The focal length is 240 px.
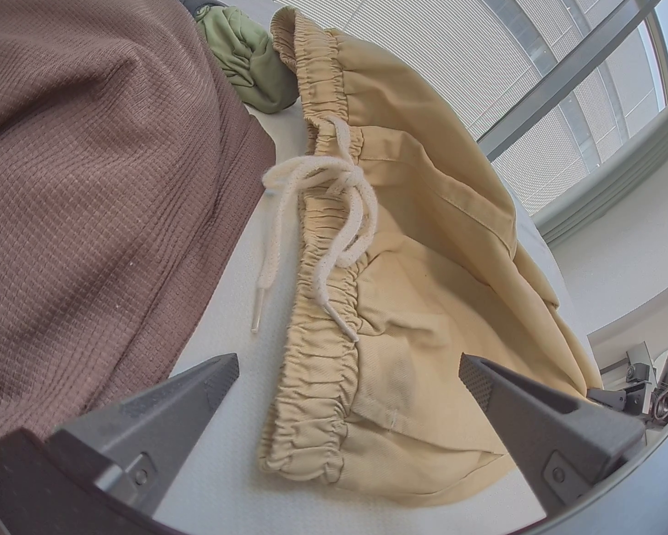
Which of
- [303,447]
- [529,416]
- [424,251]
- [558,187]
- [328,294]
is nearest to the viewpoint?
[529,416]

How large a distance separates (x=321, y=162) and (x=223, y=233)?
0.061 metres

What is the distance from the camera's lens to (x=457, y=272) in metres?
0.154

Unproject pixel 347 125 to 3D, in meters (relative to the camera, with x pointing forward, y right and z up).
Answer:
(0.123, 0.007, 0.082)

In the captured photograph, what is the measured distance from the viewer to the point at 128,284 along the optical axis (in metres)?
0.065

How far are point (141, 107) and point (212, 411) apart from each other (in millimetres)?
115

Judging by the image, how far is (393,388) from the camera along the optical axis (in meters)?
0.097

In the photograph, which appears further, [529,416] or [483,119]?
[483,119]

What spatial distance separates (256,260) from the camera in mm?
111

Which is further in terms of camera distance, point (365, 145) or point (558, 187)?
point (558, 187)

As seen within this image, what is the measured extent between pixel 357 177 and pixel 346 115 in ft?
0.155

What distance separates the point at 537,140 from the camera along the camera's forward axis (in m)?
0.994

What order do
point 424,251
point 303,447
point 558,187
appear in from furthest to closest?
point 558,187, point 424,251, point 303,447

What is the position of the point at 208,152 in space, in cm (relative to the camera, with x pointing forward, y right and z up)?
(9.6, -6.0, 5.3)

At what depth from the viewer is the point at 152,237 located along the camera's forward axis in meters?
0.074

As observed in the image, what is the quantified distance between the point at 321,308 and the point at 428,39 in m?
1.335

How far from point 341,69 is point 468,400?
0.732ft

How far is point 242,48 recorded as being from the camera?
137 millimetres

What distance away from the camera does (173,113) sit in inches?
3.04

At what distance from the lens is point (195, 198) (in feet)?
0.295

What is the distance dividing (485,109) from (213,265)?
155.3 centimetres

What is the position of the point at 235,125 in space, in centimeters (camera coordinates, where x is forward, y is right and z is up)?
(12.2, -6.1, 8.4)

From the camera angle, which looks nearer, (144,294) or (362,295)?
(144,294)
